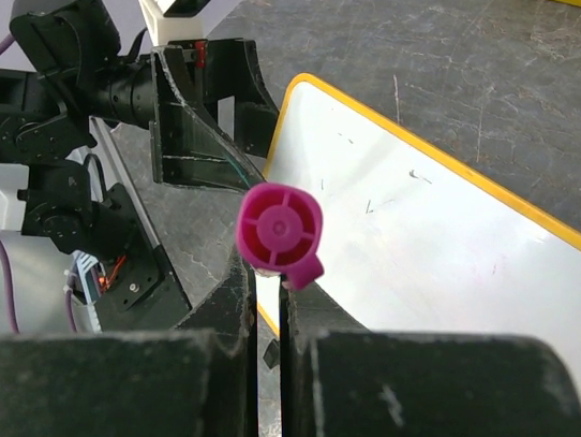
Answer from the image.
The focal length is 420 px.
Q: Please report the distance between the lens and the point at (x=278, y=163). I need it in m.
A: I'd say 0.341 meters.
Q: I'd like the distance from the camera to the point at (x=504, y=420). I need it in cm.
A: 3.2 centimeters from the camera.
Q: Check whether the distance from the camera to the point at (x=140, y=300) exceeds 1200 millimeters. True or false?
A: False
